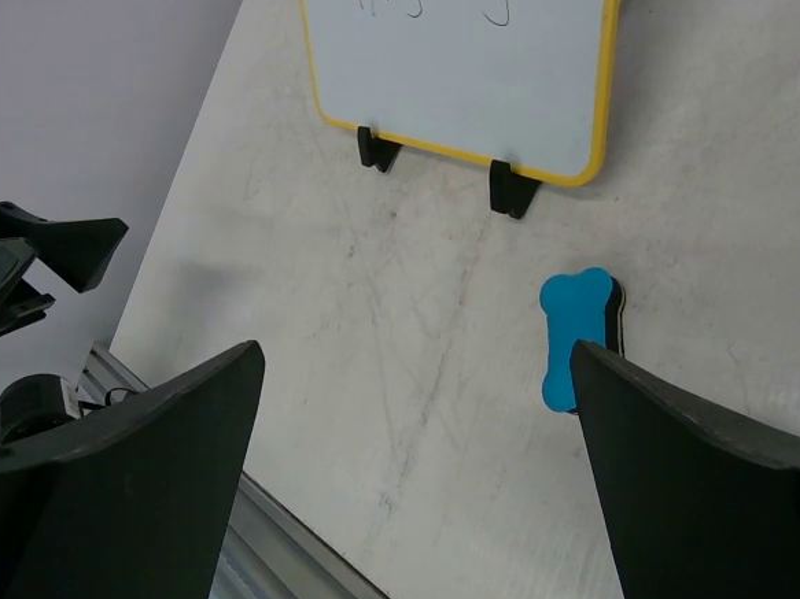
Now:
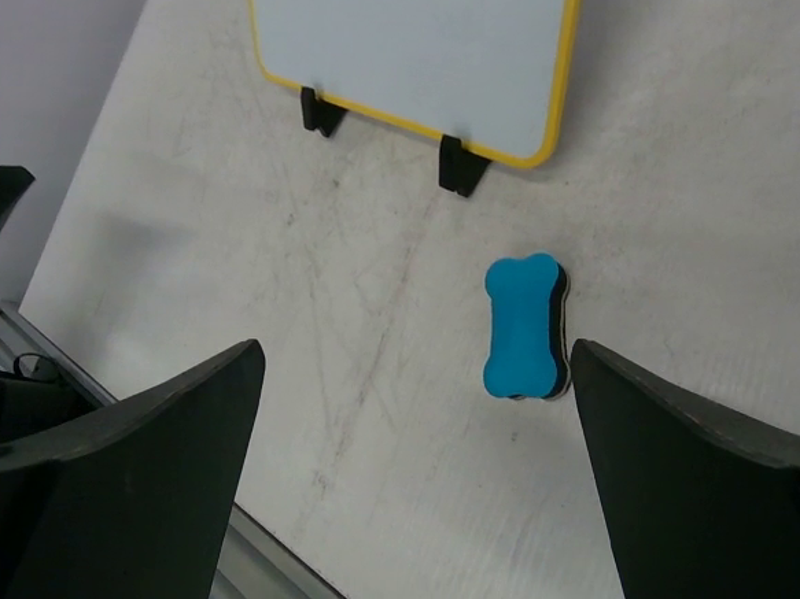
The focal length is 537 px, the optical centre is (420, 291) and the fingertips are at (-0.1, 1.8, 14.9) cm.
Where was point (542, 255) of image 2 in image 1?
[596, 270]
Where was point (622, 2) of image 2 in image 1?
[662, 20]
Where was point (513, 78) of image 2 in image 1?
[557, 101]
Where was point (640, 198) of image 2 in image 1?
[692, 207]
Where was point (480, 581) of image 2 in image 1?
out of view
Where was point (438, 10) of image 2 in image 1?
[481, 44]
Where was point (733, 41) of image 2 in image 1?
[779, 46]
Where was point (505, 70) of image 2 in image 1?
[548, 94]
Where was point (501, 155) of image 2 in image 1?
[549, 175]
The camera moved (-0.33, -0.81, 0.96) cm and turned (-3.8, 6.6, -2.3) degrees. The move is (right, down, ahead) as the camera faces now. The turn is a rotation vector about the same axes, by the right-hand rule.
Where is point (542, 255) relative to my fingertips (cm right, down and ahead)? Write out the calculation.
Same point in image 1: (596, 270)
Lens distortion: small
With the camera's turn undone = (596, 270) rotated by (3.8, -6.6, 2.3) degrees = (532, 241)
Disparity in y = 241 - 255 = -14 px
Pixels from centre = 241 - 291 = -50 px
Depth = (focal length * move down - pixels from centre * move ahead) / disparity = (537 * (-0.81) - (-50) * 0.96) / (-14) = (-434.97 - (-48)) / (-14) = -386.97 / (-14) = 27.6 cm
Right of the camera = (x - centre x) * depth / focal length = (542 - 420) * 27.6 / 537 = 6.3 cm
Down from the camera = (y - centre y) * depth / focal length = (255 - 291) * 27.6 / 537 = -1.9 cm
From the fingertips = (right, down, depth) - fingertips = (6.3, -1.9, 27.6) - (-0.1, 1.8, 14.9) = (6.4, -3.7, 12.7) cm
Between the fingers? no
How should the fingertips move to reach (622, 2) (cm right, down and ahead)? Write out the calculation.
Same point in image 1: (662, 20)
Lens distortion: small, but the parallax is too slight for a reliable depth
Estimated depth ~ 30.0 cm
Right of the camera ~ 11.4 cm
Down from the camera ~ -16.4 cm
From the fingertips = (right, down, depth) - fingertips = (11.4, -16.4, 30.0) - (-0.1, 1.8, 14.9) = (11.5, -18.2, 15.1) cm
Between the fingers? no
